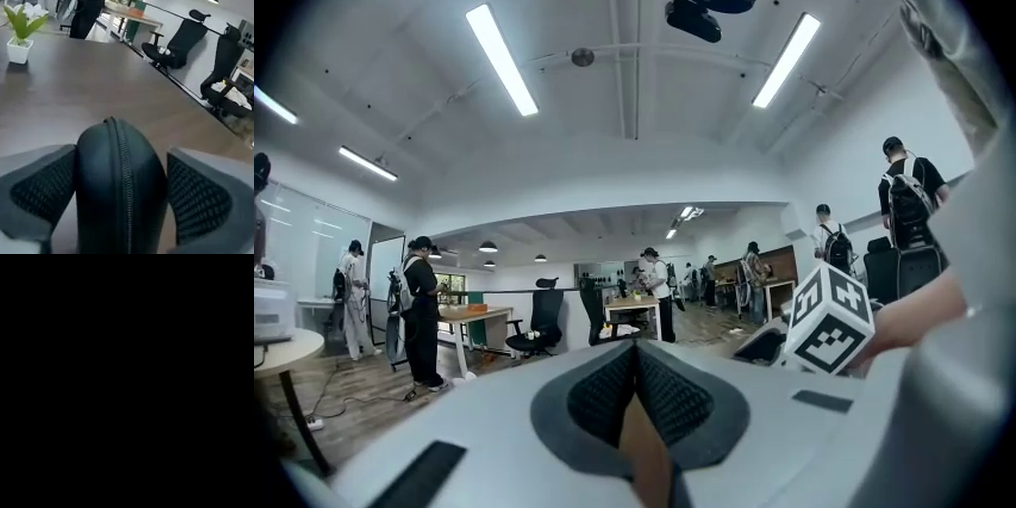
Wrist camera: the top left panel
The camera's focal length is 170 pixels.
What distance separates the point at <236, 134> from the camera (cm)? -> 210.3 cm.
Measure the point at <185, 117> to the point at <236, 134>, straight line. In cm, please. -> 211.3 cm.
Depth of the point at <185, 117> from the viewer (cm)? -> 44.2 cm.
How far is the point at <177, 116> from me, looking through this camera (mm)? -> 431 mm.
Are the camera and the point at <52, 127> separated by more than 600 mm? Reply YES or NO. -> NO.
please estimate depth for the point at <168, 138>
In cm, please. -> 35.8 cm.
